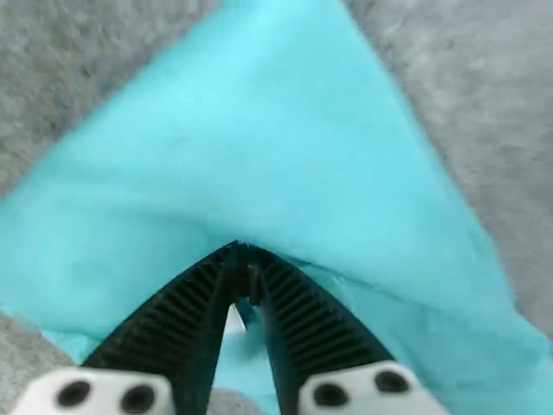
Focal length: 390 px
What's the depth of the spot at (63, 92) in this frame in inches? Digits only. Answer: 5.4
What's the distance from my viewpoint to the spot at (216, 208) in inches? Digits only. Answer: 5.3
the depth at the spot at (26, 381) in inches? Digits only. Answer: 8.2
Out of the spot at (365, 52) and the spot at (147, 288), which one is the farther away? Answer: spot at (147, 288)
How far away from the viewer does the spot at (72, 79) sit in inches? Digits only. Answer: 5.3
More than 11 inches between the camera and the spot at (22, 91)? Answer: No.
